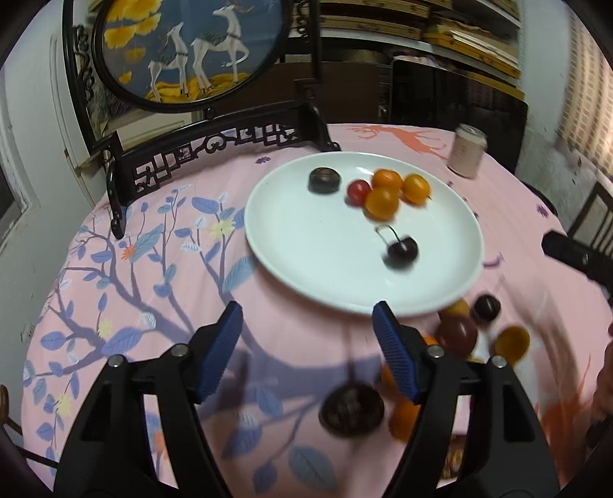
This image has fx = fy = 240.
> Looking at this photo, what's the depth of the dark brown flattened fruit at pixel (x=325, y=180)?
28.2 centimeters
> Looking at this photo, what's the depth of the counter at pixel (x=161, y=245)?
24.5 centimeters
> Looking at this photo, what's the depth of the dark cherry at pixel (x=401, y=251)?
19.6 centimeters
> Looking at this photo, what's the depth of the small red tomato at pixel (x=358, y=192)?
26.2 centimeters
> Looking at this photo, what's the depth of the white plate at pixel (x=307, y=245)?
23.3 centimeters
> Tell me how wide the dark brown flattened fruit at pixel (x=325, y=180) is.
4.0 centimeters
